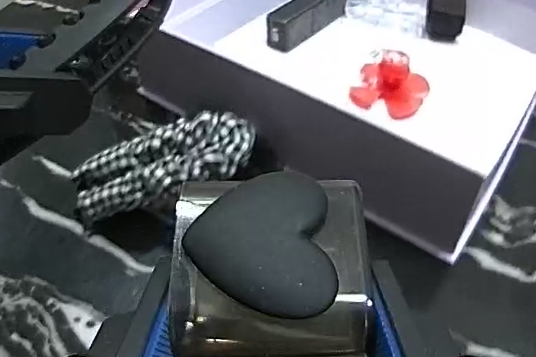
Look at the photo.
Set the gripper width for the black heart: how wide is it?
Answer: 2.6 centimetres
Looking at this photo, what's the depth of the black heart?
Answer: 10.2 centimetres
